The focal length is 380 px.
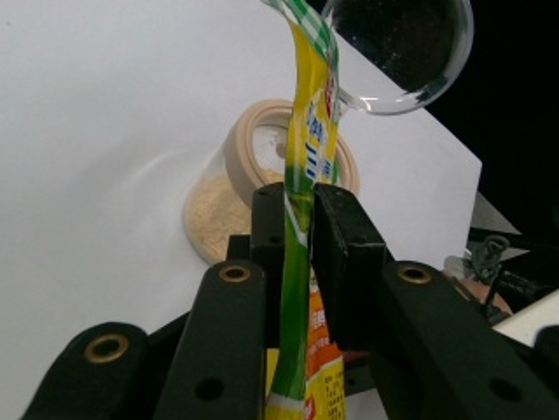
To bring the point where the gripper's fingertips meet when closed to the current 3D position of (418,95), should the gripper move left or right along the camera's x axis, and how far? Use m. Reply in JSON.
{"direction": "right", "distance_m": 0.074}

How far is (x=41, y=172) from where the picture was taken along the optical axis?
229 millimetres

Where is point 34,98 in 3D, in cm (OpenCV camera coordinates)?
(-16.5, -7.5, 24.6)

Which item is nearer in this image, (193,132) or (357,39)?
(357,39)

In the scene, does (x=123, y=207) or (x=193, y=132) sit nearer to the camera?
(x=123, y=207)

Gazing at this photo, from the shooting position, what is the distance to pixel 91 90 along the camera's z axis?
27.0 cm

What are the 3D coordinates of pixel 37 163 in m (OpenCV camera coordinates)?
(-0.152, -0.029, 0.230)

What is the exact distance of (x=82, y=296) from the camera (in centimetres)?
21.2

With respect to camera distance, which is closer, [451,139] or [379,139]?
[379,139]

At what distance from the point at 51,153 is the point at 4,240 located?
64mm

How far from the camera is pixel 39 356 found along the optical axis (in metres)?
0.191

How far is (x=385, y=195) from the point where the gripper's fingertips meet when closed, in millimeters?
287

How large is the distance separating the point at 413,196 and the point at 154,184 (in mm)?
265

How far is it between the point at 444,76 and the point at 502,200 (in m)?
1.383

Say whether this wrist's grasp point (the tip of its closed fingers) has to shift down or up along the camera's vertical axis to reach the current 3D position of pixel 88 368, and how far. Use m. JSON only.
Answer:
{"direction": "down", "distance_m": 0.021}

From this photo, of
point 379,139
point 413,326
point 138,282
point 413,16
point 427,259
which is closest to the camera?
point 413,326

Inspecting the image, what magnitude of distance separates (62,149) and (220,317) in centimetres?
23.0

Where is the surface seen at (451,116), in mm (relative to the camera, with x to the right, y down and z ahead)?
(546, -297, 1228)

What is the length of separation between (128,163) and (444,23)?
0.211 m

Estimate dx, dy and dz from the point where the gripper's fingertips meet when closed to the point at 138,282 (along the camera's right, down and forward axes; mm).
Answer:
(-92, 43, 119)

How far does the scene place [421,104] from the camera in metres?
0.217

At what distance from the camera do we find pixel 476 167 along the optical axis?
486 millimetres

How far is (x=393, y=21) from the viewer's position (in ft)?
0.681

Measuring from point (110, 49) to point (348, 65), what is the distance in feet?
0.631

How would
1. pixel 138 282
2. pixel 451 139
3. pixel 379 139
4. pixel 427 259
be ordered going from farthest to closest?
pixel 451 139, pixel 379 139, pixel 427 259, pixel 138 282

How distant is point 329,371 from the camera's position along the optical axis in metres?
0.162

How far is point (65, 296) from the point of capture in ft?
0.682
